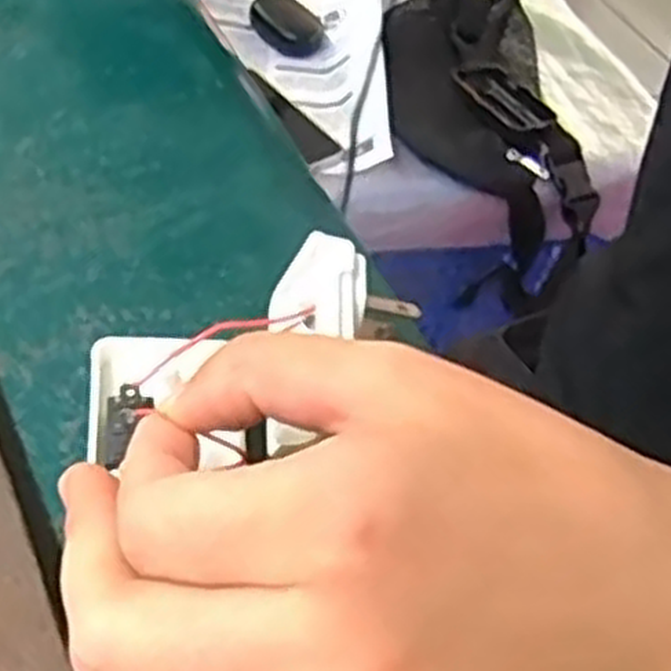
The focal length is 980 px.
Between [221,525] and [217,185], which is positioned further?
[217,185]

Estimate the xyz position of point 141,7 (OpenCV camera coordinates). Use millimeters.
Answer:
(-77, -130, 378)

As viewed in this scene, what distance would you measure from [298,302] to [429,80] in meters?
0.738

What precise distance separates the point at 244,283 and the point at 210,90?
0.094 metres

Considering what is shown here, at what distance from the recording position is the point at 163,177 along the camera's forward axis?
312mm

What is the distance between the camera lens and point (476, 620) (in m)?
0.170

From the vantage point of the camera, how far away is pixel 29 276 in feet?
0.910

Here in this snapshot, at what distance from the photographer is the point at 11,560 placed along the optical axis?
0.203 metres

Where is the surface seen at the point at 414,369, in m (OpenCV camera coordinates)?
(0.016, 0.007, 0.200)

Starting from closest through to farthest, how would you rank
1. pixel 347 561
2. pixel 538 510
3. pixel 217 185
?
pixel 347 561 → pixel 538 510 → pixel 217 185

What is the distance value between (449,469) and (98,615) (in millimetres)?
66

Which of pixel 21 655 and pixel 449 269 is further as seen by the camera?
pixel 449 269

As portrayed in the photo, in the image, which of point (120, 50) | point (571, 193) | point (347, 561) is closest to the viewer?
point (347, 561)

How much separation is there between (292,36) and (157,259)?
0.746 metres

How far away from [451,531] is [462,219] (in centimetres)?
73.2

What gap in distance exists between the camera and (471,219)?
0.886m

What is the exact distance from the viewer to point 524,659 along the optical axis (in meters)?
0.178

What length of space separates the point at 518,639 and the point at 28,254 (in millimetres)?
180

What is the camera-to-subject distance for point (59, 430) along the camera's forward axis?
0.801 ft

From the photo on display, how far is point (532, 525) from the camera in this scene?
0.178 metres

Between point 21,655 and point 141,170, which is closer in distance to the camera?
point 21,655

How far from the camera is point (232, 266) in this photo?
28.7 cm

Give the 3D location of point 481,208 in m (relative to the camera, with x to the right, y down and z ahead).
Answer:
(0.129, -0.114, 0.887)
